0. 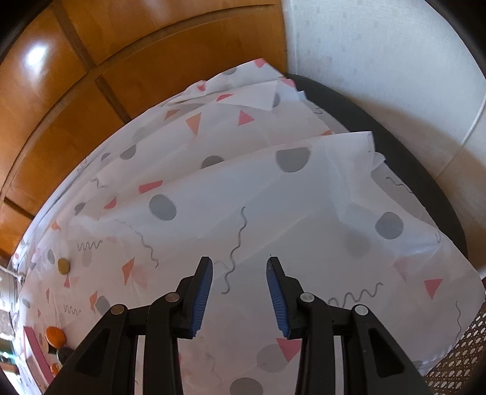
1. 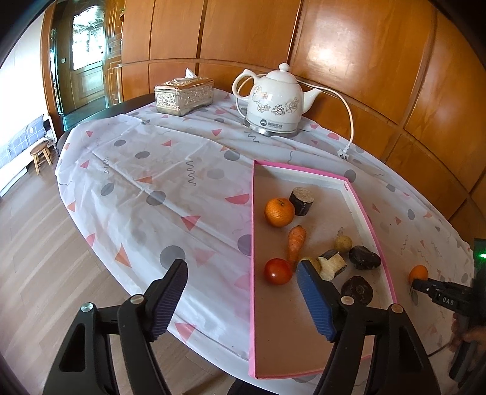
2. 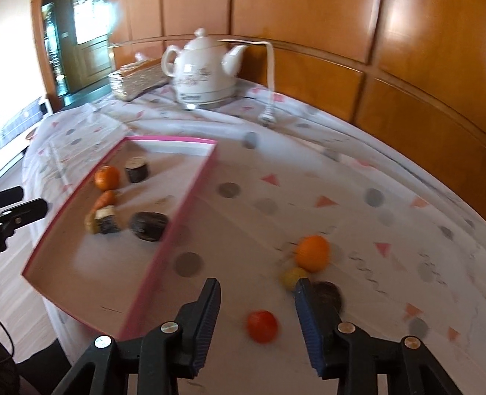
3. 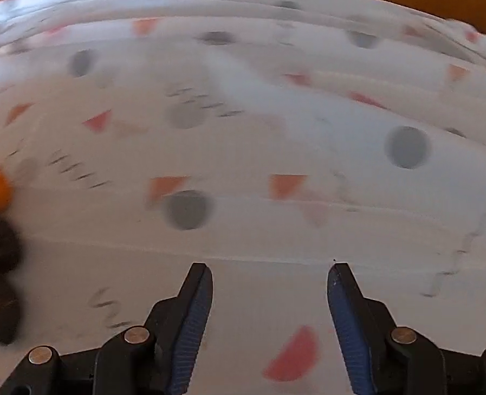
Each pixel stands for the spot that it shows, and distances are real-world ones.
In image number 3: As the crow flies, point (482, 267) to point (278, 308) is 15.5 cm.
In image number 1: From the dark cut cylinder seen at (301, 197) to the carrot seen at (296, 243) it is 7.5 cm.
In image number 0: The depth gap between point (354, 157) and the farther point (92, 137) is 12.0 cm.
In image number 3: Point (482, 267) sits 19.5 cm from the camera.
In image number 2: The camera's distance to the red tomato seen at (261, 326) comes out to 17.8 cm.
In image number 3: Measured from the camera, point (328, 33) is 27.1 cm away.
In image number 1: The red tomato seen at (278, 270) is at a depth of 18.3 cm.
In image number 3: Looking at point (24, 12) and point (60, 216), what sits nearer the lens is point (60, 216).
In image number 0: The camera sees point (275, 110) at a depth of 24.4 cm.
